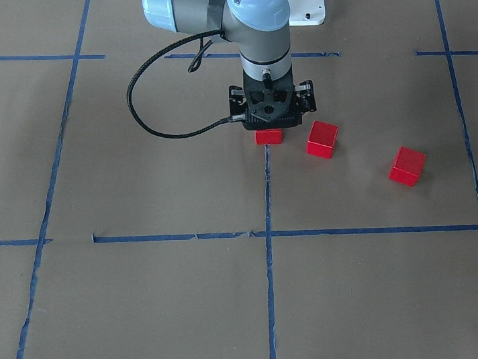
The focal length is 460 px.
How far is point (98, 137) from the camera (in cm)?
89.6
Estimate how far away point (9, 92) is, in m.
0.930
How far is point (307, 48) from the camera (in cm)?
100.9
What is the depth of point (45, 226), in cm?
82.1
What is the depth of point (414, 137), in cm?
92.7
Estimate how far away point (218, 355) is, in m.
0.748
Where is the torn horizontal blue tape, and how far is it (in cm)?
(144, 238), 82.1 cm
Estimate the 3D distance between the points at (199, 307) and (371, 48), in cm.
64.1
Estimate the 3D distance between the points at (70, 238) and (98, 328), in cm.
16.9
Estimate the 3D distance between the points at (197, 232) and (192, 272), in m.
0.072
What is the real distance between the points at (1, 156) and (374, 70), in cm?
76.0
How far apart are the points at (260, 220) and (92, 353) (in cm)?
34.7
